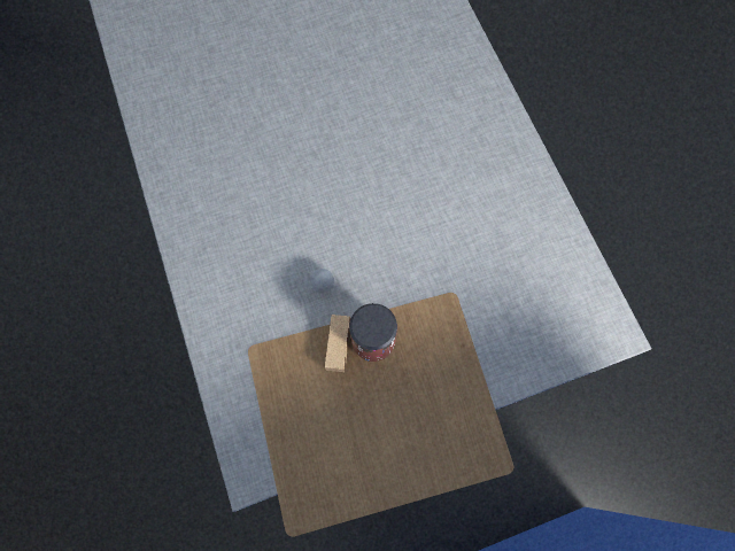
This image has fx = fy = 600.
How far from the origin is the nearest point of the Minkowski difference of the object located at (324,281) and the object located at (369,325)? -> 3.0 inches
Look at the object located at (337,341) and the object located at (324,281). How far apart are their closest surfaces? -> 1.8 inches
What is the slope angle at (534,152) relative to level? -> 0°
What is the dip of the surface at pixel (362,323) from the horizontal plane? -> 0°
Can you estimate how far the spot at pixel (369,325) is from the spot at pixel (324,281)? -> 5.5 inches
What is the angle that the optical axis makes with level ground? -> 72°
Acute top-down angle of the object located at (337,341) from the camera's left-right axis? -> 84°
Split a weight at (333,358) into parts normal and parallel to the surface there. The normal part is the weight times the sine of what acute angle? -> 90°
